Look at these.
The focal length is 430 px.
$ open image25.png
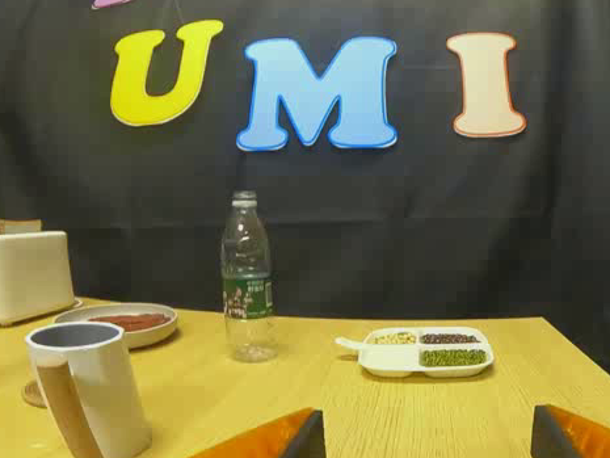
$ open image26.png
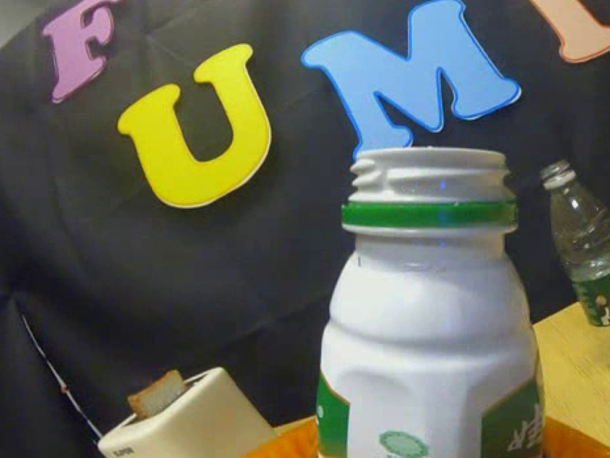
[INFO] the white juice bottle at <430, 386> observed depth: 7.4 centimeters
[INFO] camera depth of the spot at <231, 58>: 81.6 centimeters
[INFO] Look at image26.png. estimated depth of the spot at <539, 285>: 67.5 centimeters
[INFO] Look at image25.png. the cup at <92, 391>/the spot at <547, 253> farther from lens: the spot at <547, 253>
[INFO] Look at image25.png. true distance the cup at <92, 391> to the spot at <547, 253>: 84.5 centimeters
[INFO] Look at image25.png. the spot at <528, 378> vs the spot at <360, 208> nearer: the spot at <528, 378>
